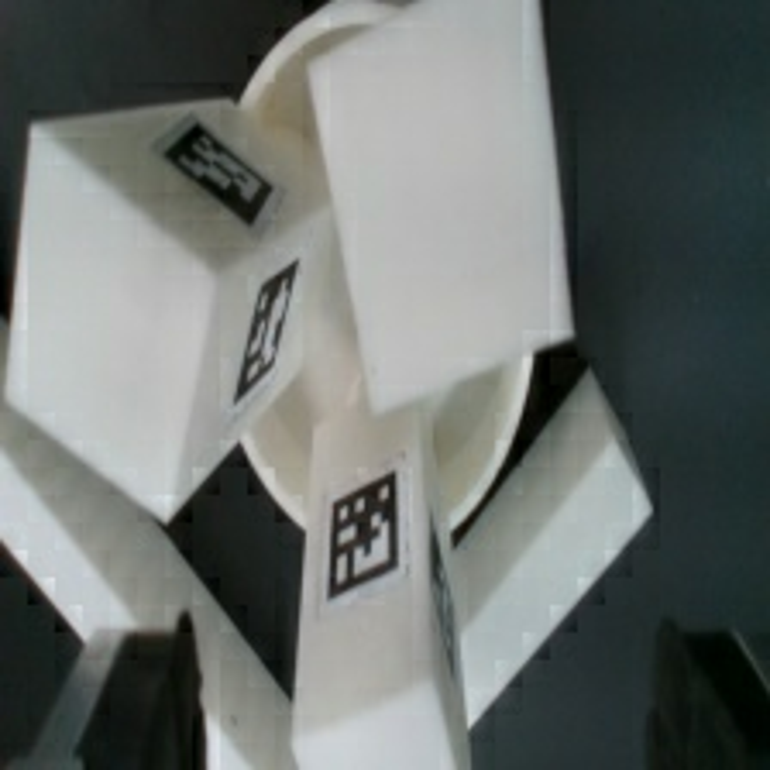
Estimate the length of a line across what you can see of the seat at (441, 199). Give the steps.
Physical span ~ 3.4 cm
Endpoints: (336, 218), (553, 179)
Span in the image = sqrt((553 - 336)**2 + (218 - 179)**2) = 220 px
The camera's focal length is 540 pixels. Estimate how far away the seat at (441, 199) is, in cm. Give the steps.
Distance = focal length * physical span / span in the image = 540 * 3.4 / 220 = 8.3 cm
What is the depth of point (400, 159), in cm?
8.6
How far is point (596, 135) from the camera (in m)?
0.179
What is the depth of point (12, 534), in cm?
19.6
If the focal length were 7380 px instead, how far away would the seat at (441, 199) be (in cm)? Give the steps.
Distance = focal length * physical span / span in the image = 7380 * 3.4 / 220 = 114.1 cm
